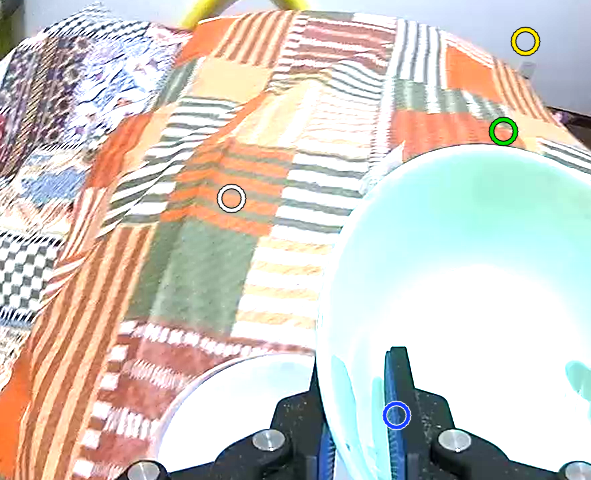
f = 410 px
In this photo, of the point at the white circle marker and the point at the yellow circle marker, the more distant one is the point at the yellow circle marker.
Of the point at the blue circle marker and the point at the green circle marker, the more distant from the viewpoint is the point at the green circle marker.
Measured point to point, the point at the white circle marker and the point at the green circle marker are 14.2 inches apart.
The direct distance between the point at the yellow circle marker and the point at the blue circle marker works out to 77.5 inches.
